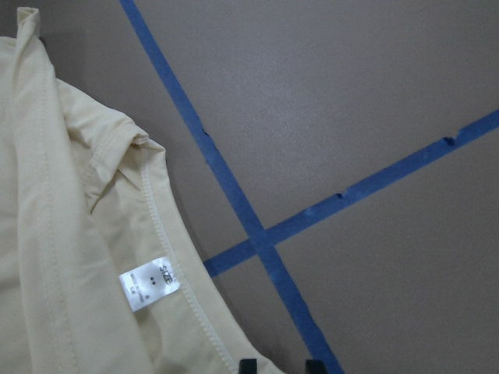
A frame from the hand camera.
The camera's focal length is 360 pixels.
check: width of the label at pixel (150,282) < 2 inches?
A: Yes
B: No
A: Yes
